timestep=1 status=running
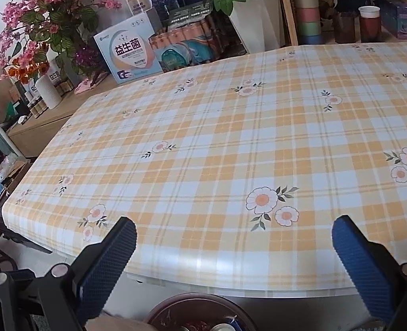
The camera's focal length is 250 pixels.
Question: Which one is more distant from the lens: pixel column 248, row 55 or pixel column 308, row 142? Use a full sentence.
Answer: Between pixel column 248, row 55 and pixel column 308, row 142, the one lying at greater depth is pixel column 248, row 55.

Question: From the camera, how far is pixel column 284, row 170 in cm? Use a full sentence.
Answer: Pixel column 284, row 170 has a depth from the camera of 31.0 centimeters.

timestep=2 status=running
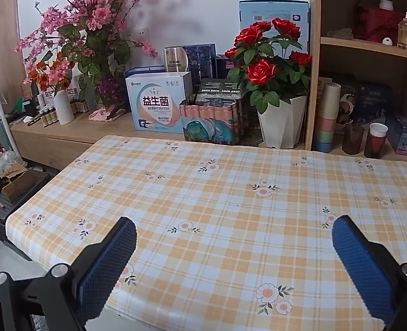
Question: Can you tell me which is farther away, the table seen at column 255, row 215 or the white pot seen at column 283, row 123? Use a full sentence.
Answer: Seen from the camera, of the table seen at column 255, row 215 and the white pot seen at column 283, row 123 the further one is the white pot.

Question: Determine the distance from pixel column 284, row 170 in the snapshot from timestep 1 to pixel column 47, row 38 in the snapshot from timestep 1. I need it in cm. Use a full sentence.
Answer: From pixel column 284, row 170 in the snapshot from timestep 1 to pixel column 47, row 38 in the snapshot from timestep 1 it is 118.8 centimeters.

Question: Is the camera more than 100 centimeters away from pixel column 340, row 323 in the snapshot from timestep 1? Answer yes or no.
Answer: no

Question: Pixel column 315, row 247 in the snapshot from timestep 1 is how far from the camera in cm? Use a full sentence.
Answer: From where the picture was taken, pixel column 315, row 247 in the snapshot from timestep 1 is about 22.4 centimeters away.

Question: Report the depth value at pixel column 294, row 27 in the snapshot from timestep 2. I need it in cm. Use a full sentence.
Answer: From where the picture was taken, pixel column 294, row 27 in the snapshot from timestep 2 is about 58.1 centimeters away.

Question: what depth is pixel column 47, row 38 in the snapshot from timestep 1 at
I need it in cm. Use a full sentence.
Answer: The picture puts pixel column 47, row 38 in the snapshot from timestep 1 at a depth of 87.3 centimeters.

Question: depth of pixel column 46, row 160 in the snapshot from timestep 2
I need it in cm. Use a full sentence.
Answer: The range from the camera to pixel column 46, row 160 in the snapshot from timestep 2 is 135.1 centimeters.

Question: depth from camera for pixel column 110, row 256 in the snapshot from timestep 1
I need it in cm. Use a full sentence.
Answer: Pixel column 110, row 256 in the snapshot from timestep 1 lies at roughly 9.3 centimeters from the camera.

